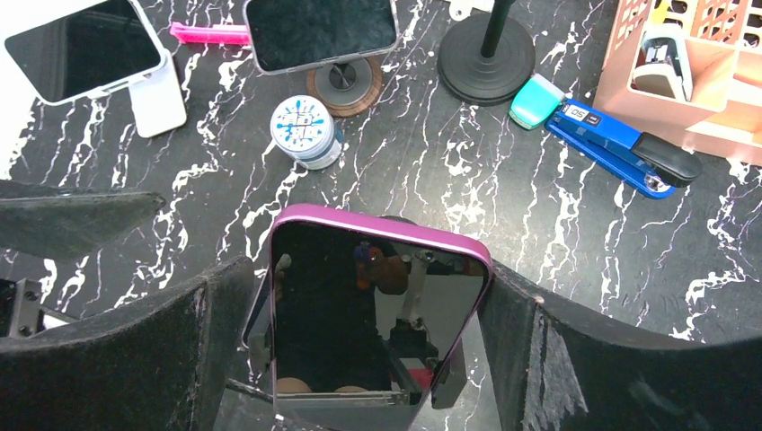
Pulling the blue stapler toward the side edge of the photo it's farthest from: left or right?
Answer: left
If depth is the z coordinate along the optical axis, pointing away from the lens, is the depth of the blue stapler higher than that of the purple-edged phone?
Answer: yes
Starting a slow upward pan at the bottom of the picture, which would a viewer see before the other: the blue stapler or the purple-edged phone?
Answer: the purple-edged phone
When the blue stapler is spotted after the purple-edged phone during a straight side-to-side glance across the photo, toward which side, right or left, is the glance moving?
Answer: right
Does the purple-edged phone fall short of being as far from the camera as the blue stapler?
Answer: yes
